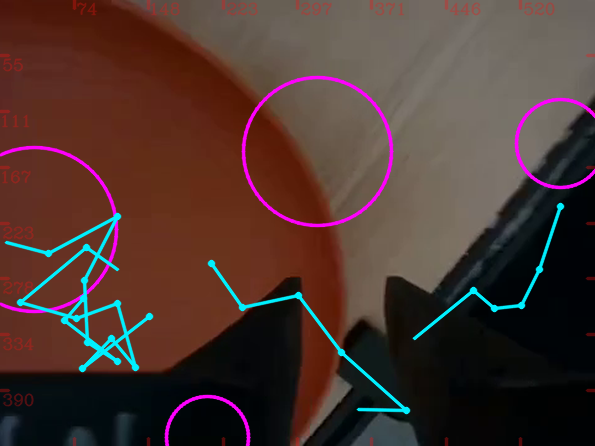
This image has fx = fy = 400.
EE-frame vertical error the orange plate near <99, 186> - up 2.2 cm
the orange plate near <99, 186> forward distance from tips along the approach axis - 3.5 cm
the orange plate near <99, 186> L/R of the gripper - left
